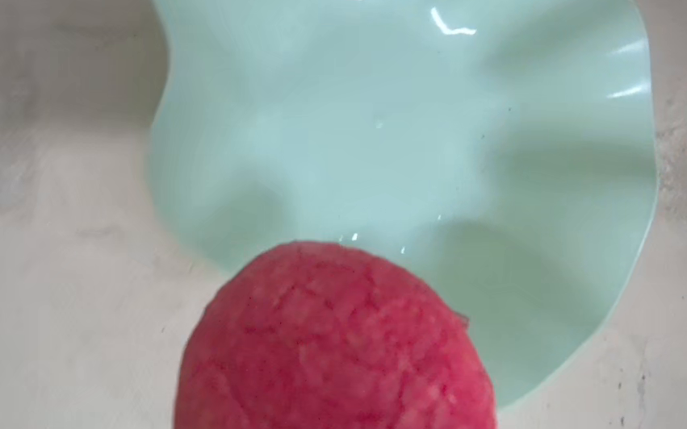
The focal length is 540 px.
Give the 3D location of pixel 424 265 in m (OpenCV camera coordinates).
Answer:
(0.038, 0.022, 0.266)

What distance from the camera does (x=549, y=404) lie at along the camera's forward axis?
30.3cm

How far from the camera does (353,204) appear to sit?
0.259m

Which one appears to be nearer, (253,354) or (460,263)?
(253,354)

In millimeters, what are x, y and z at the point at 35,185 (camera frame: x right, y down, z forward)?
(-122, -12, 212)

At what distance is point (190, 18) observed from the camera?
0.612ft

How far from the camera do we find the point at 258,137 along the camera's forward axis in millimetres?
239

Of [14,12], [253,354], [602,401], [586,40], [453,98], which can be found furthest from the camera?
[602,401]

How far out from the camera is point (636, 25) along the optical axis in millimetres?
245

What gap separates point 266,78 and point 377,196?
0.074 metres

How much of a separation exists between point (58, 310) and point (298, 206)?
0.340 ft

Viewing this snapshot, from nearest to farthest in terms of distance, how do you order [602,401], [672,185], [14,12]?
[14,12] < [602,401] < [672,185]

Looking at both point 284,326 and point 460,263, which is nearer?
point 284,326

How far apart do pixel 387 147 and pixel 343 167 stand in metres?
0.026

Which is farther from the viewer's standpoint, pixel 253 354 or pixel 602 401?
pixel 602 401

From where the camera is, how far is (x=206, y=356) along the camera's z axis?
0.080 metres

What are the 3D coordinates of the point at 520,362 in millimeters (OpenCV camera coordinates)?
(70, 54, 226)

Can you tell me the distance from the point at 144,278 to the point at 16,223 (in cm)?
5.2

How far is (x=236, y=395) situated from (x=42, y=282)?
171 millimetres

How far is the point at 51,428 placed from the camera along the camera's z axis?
0.213 metres

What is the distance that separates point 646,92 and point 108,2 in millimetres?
248

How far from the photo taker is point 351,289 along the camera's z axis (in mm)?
82

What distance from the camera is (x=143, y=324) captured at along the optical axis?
0.226m
